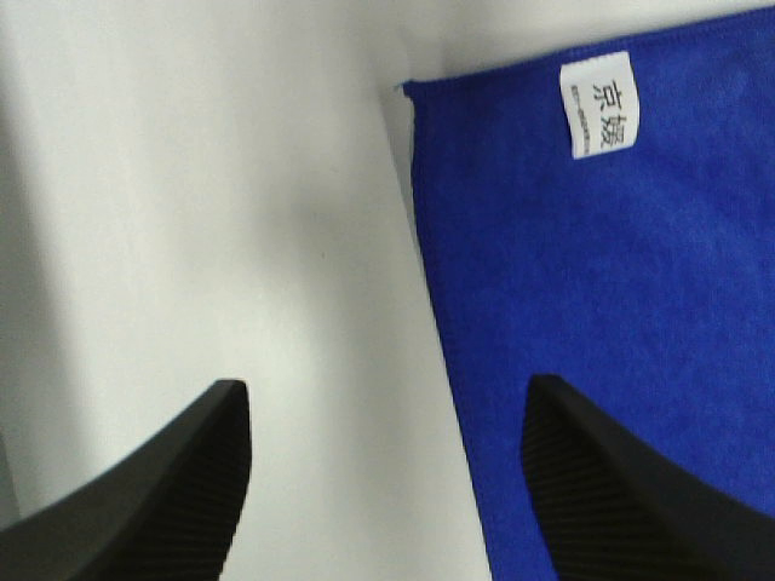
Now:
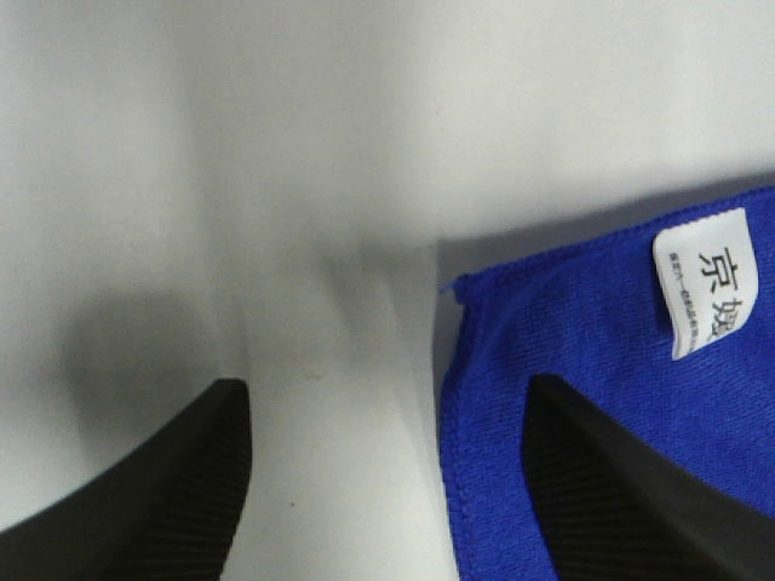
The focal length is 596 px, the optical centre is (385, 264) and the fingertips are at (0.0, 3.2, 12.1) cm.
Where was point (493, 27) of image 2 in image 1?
out of view
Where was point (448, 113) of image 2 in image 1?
out of view
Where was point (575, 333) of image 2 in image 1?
[508, 145]
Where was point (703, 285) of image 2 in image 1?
[595, 106]
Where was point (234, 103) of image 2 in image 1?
out of view
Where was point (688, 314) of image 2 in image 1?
[582, 124]
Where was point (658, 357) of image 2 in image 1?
[570, 165]
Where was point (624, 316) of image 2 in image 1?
[543, 133]
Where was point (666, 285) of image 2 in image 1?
[567, 106]
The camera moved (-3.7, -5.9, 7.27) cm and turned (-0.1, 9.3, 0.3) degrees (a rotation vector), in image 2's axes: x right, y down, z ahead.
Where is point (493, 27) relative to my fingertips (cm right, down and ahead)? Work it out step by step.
Match in image 1: out of view, so can't triangulate
Depth by eye ≈ 13.0 cm
Right of the camera = (x - centre x) × depth / focal length = (493 - 385) × 13.0 / 596 = 2.4 cm
Down from the camera = (y - centre y) × depth / focal length = (27 - 264) × 13.0 / 596 = -5.2 cm
From the fingertips = (right, down, depth) - fingertips = (2.4, -5.2, 13.0) - (0.0, 3.2, 12.1) = (2.4, -8.4, 0.9) cm
Between the fingers? no
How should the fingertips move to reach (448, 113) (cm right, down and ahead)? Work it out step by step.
Match in image 1: out of view, so can't triangulate
Depth by eye ≈ 13.1 cm
Right of the camera = (x - centre x) × depth / focal length = (448 - 385) × 13.1 / 596 = 1.4 cm
Down from the camera = (y - centre y) × depth / focal length = (113 - 264) × 13.1 / 596 = -3.3 cm
From the fingertips = (right, down, depth) - fingertips = (1.4, -3.3, 13.1) - (0.0, 3.2, 12.1) = (1.4, -6.5, 1.0) cm
Between the fingers? no
